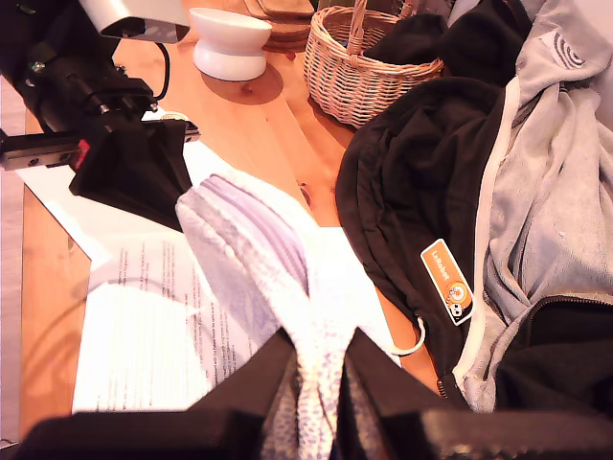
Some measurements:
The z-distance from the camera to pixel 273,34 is 809 mm.
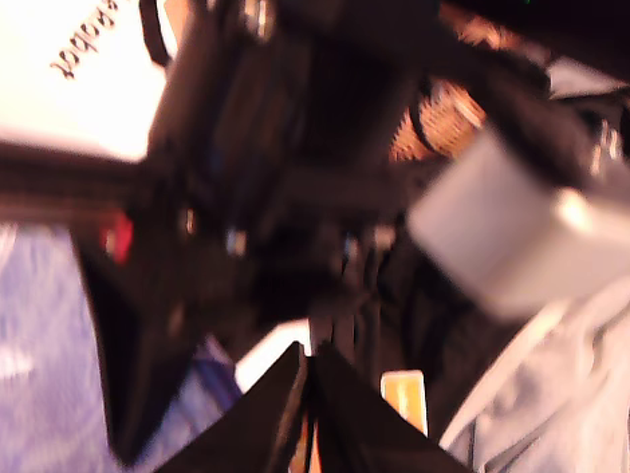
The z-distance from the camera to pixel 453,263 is 114 mm.
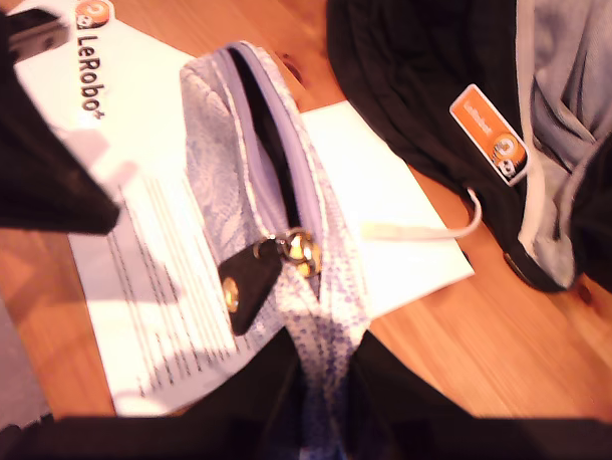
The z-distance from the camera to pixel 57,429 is 56 mm.
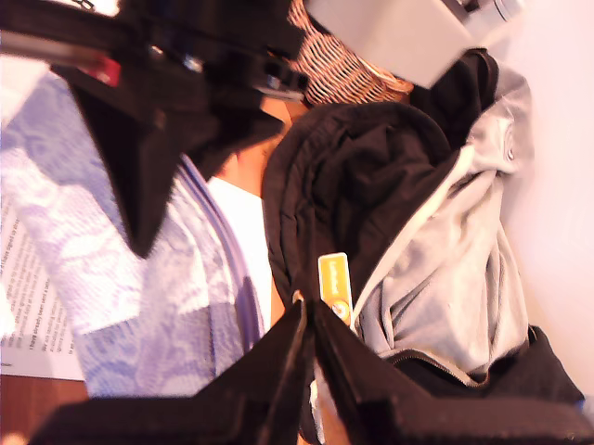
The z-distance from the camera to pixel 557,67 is 652 mm.
